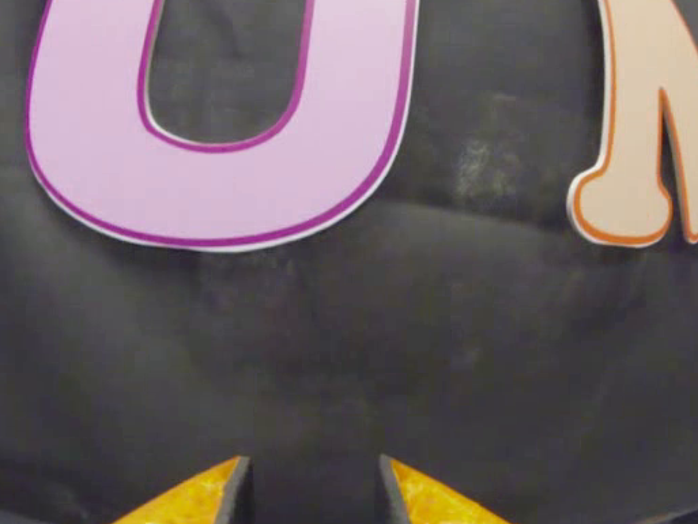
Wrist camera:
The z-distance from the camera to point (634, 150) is 24.0 cm.
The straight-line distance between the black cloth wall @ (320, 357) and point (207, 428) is 10.9 cm.
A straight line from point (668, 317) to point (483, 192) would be 21.0 cm long.
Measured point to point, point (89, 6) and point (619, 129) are 36.1 cm apart.
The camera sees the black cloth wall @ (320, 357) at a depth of 28.3 cm.
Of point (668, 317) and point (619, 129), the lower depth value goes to point (619, 129).
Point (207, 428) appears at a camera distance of 29.3 cm.
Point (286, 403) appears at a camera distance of 29.0 cm.
